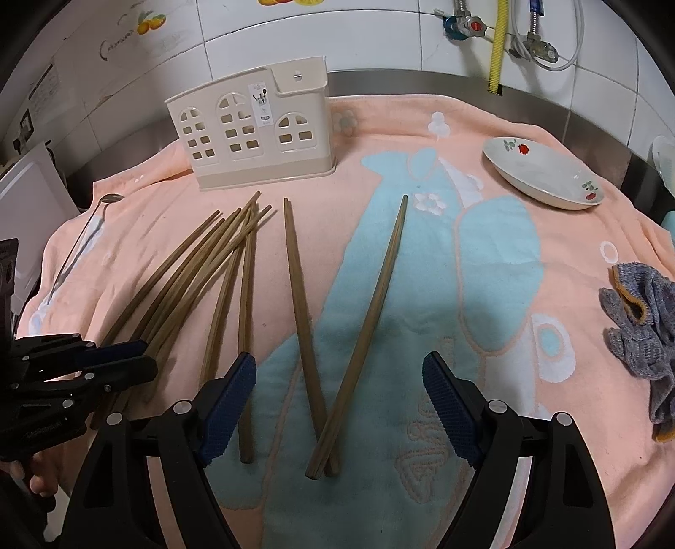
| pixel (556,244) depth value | 18.1 cm |
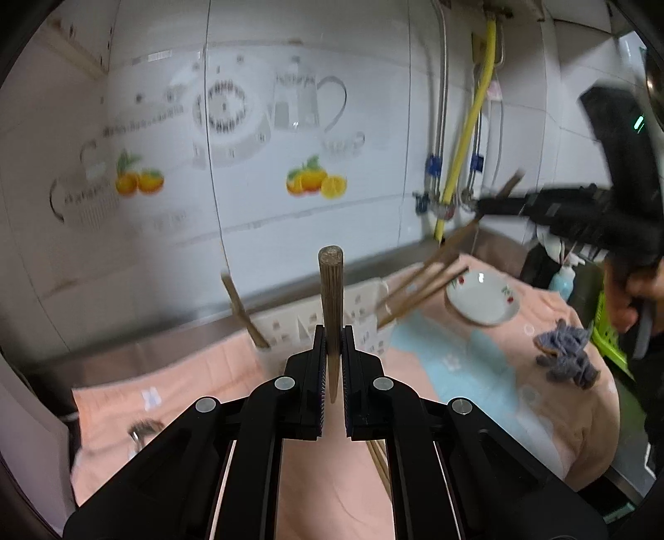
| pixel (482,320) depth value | 45.8 cm |
